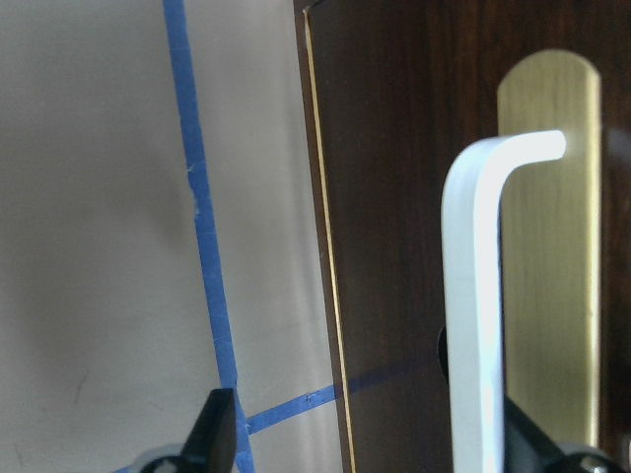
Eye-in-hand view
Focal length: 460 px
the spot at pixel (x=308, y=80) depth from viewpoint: 246 millimeters.
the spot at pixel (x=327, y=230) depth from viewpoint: 256 millimeters.
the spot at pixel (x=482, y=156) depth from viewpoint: 115 millimeters.
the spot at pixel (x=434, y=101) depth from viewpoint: 168 millimeters.
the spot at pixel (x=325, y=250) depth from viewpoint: 263 millimeters.
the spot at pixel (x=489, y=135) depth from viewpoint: 148 millimeters.
